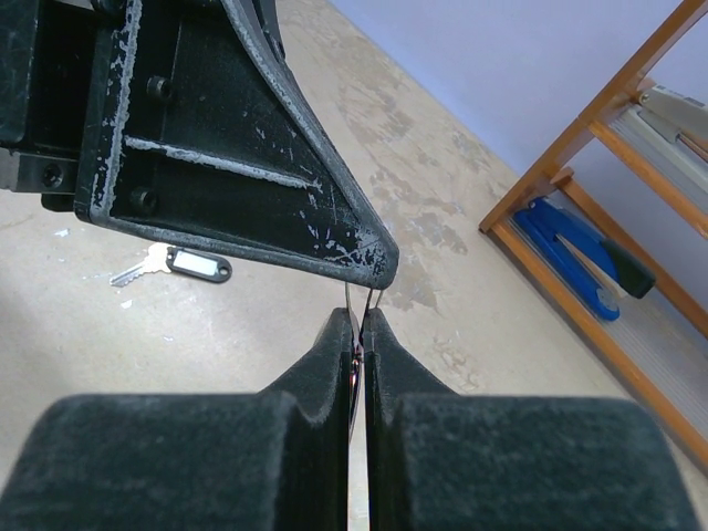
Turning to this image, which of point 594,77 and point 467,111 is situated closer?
point 594,77

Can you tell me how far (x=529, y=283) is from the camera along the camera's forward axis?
0.457 m

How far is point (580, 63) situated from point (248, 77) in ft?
1.665

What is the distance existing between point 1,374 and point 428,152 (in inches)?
17.54

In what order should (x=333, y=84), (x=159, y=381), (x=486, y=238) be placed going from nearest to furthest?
1. (x=159, y=381)
2. (x=486, y=238)
3. (x=333, y=84)

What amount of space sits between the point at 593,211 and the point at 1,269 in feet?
1.935

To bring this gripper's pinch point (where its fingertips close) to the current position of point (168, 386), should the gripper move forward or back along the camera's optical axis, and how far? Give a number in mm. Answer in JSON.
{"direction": "forward", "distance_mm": 124}

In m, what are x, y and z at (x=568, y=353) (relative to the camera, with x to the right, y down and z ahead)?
(0.202, 0.080, 0.423)

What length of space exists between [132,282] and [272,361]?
11.2 cm

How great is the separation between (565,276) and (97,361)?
434mm

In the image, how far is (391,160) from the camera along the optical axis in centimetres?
48.4

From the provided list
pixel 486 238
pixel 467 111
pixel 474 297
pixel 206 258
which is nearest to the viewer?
pixel 206 258

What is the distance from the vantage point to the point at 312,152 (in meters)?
0.118

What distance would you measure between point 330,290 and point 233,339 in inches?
3.52

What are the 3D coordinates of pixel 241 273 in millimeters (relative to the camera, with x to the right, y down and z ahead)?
(-93, 2, 338)

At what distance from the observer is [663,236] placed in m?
0.516

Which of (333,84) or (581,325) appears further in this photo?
(333,84)

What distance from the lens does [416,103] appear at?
571 mm

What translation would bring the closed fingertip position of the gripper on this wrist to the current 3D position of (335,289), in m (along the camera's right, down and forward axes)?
(-0.020, -0.001, 0.213)

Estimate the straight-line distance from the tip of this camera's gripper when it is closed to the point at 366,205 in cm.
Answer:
4.3

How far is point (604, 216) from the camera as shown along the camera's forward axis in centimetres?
53.8

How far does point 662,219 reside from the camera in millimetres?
511

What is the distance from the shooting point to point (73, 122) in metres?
0.109

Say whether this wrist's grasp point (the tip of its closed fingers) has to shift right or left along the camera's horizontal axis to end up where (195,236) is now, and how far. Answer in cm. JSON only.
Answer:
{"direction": "left", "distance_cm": 4.5}

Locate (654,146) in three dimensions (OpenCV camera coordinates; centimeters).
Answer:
(25.9, -11.0, 38.0)

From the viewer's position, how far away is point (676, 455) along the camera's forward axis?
40.2cm

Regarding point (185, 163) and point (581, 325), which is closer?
point (185, 163)
